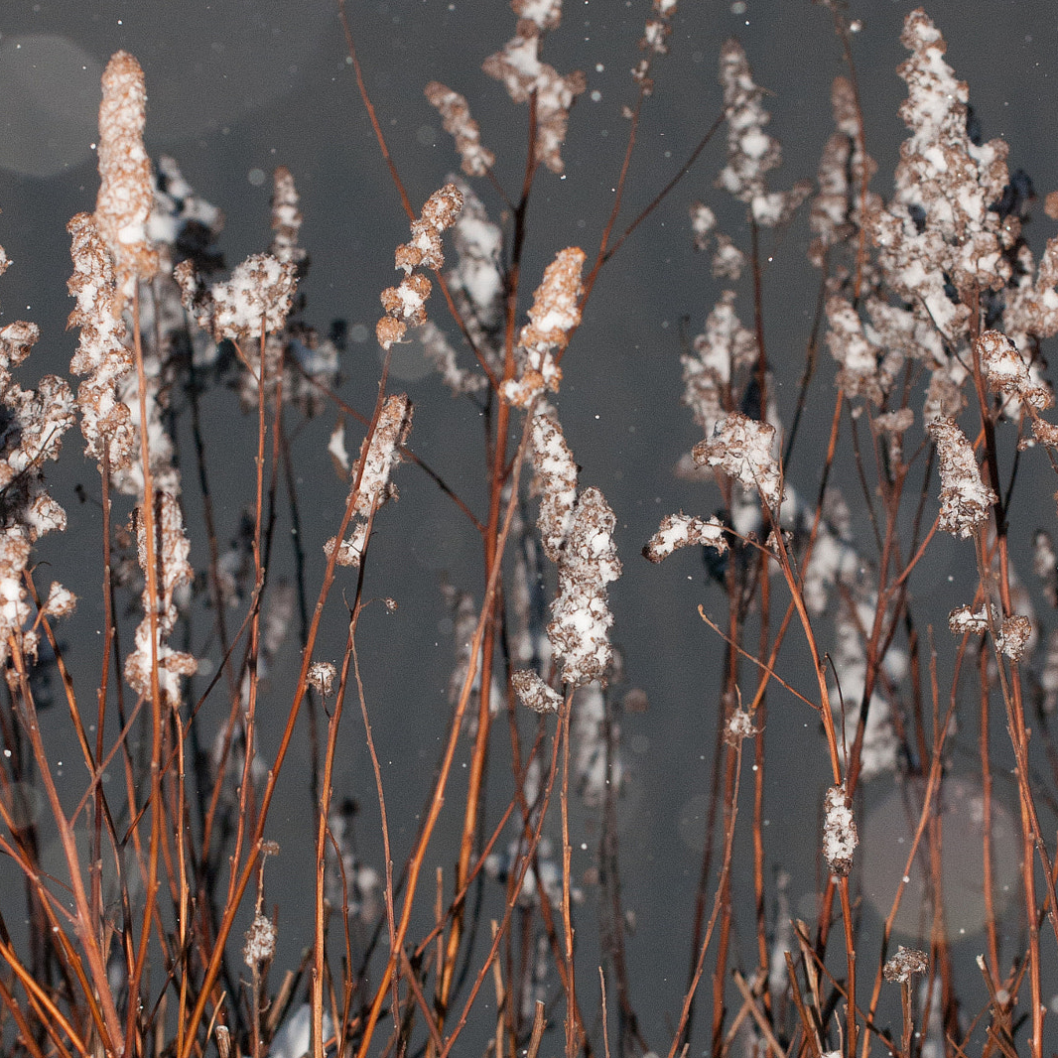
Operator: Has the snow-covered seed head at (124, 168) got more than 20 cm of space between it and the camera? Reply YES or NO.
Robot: YES
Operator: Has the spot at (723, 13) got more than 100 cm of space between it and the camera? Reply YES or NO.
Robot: NO
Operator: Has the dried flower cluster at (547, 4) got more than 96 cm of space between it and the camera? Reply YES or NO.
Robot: NO
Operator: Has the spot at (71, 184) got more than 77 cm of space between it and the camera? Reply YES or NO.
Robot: NO
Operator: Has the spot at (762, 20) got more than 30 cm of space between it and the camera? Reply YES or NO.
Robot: YES
